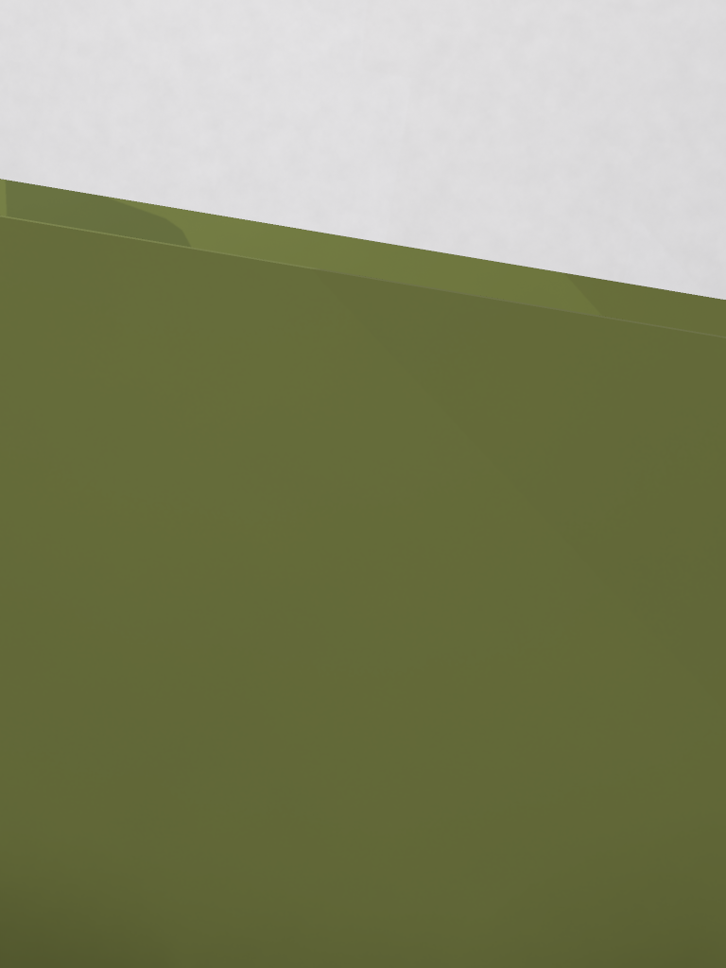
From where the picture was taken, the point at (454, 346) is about 234mm away.
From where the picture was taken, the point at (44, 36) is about 3231mm away.
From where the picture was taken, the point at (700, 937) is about 258mm away.
